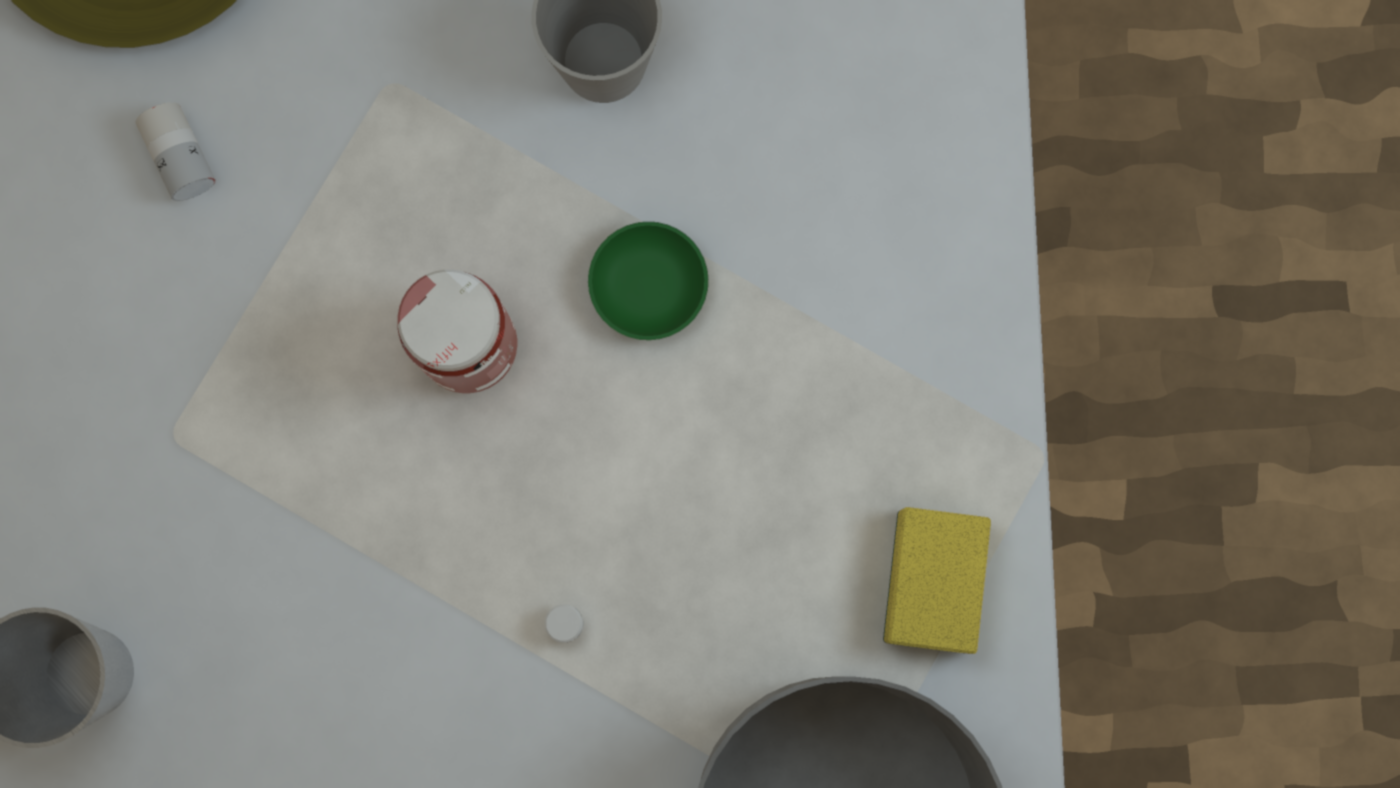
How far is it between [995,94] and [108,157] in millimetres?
635

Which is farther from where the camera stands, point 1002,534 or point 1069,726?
point 1069,726

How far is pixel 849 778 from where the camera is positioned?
1272 millimetres

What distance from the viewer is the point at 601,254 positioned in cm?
130.2

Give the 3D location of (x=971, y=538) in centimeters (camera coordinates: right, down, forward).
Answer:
(18.3, 9.8, 125.9)

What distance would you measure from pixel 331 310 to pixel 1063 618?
0.928 m

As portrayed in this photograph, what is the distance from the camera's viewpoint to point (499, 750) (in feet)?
4.193

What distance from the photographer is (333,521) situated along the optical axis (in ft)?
4.251

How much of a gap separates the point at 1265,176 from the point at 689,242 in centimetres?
92.5

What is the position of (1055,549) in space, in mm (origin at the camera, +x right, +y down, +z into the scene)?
(369, 161, 1935)

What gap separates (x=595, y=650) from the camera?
128.6cm

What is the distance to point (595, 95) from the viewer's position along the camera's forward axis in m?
1.302

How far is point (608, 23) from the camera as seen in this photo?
1338 millimetres

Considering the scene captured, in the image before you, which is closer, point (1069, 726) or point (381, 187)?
point (381, 187)

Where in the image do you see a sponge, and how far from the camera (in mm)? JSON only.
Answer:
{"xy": [937, 580], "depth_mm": 1256}

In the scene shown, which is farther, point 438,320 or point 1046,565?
point 1046,565

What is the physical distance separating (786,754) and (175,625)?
16.92 inches

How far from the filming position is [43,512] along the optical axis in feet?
4.254
